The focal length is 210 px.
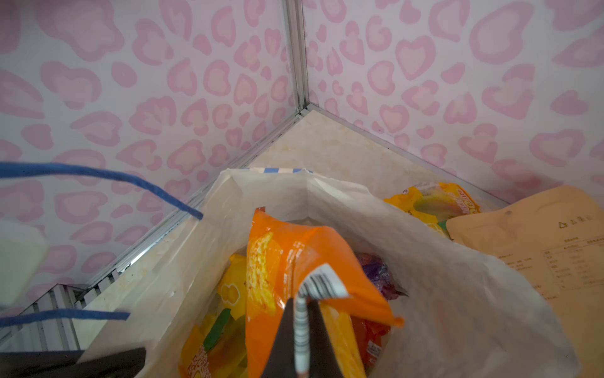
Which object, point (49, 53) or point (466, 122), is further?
point (466, 122)

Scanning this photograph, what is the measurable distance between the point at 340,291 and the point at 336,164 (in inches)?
18.02

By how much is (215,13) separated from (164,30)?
4.05 inches

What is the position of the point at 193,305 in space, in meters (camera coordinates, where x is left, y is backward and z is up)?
(0.108, -0.213, -0.108)

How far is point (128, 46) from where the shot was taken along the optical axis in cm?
34.2

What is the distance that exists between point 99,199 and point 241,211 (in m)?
0.40

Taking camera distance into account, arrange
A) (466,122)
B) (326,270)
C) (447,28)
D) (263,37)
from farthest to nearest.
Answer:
1. (263,37)
2. (466,122)
3. (447,28)
4. (326,270)

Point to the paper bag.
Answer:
[441, 278]

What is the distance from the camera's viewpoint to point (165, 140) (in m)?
0.46

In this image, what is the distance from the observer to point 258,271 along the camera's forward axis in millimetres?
117

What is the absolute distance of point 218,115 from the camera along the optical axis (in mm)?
519

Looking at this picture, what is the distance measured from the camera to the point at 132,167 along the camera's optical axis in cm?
43.4

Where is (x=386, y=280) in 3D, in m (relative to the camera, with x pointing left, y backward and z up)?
(-0.113, -0.276, -0.110)

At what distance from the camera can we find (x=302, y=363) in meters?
0.06

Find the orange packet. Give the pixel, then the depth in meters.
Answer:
(287,258), 0.105 meters

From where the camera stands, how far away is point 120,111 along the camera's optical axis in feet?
1.24

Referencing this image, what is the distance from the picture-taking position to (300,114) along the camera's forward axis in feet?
2.20

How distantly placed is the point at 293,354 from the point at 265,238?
6.4 centimetres

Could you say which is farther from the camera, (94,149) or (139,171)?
(139,171)
